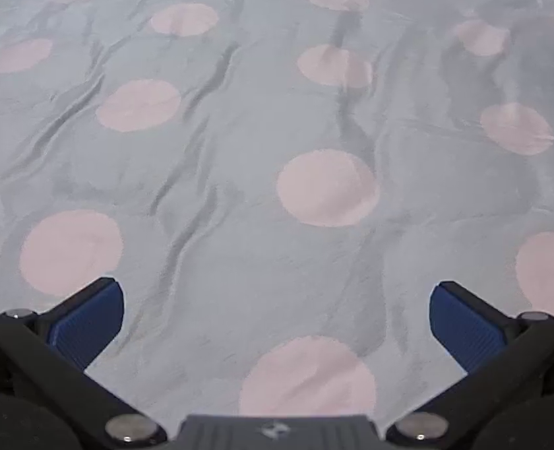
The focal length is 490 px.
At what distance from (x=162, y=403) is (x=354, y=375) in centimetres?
10.4

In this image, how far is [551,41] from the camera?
0.48 meters

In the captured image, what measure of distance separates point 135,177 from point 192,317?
120 mm

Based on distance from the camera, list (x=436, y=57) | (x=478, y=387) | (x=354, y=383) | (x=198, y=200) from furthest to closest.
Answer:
1. (x=436, y=57)
2. (x=198, y=200)
3. (x=354, y=383)
4. (x=478, y=387)

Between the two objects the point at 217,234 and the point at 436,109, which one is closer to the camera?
the point at 217,234

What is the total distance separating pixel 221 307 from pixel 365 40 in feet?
1.03

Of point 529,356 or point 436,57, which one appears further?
point 436,57

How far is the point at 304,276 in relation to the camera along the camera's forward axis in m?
0.30

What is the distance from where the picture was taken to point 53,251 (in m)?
0.30

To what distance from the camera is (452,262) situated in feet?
1.00

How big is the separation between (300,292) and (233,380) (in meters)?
0.07

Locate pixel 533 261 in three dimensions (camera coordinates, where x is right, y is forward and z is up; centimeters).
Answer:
(17.3, 30.2, -2.9)

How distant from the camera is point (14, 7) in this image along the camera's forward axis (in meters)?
0.52

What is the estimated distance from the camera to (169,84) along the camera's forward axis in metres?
0.41

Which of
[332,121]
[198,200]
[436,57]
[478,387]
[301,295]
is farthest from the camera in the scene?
[436,57]

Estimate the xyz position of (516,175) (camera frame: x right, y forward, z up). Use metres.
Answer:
(0.186, 0.352, 0.034)

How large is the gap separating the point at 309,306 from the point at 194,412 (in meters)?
0.09

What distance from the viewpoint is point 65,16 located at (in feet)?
1.64

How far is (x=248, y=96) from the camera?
404 millimetres

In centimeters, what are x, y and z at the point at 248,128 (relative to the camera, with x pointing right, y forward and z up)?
(-2.2, 38.0, 7.5)

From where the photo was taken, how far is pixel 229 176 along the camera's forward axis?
1.144 ft

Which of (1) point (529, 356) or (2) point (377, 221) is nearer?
(1) point (529, 356)

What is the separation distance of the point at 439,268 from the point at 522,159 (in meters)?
0.14
